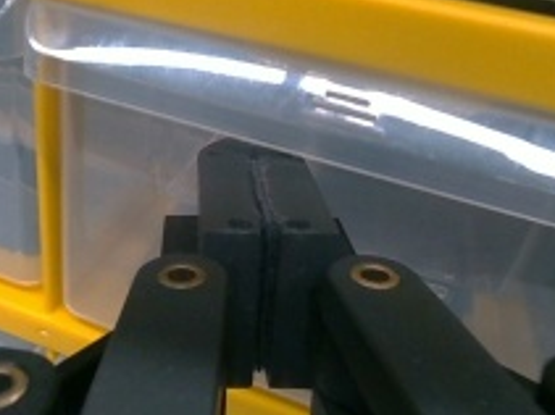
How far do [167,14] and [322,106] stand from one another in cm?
3.0

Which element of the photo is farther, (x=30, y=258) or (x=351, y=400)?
(x=30, y=258)

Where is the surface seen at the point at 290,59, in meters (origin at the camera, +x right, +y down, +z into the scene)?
(0.002, -0.024, 0.093)

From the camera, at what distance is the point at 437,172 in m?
0.095

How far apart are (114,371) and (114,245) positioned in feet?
0.258

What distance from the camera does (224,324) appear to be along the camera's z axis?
67 mm

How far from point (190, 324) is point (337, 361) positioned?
0.076 ft

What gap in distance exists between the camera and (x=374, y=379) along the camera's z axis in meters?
0.064

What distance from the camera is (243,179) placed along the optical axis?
0.097 m

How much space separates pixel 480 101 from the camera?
9.0 centimetres

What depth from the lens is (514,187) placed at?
3.69 inches

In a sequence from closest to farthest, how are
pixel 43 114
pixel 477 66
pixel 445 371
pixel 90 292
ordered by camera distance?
pixel 445 371 → pixel 477 66 → pixel 43 114 → pixel 90 292

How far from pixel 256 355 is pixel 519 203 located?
0.047 m

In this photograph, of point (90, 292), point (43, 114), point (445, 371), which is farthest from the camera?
point (90, 292)

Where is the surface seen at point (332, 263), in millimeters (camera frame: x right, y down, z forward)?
(8, 8, 85)

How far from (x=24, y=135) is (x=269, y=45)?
0.211ft

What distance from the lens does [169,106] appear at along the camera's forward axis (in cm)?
9.8

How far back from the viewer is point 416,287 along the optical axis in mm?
76

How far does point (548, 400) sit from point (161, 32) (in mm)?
75

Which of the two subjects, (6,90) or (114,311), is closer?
(6,90)

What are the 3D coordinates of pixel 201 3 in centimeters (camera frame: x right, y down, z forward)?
(-1.2, -3.3, 9.0)

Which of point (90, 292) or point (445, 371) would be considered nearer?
point (445, 371)

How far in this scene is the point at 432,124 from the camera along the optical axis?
0.303ft
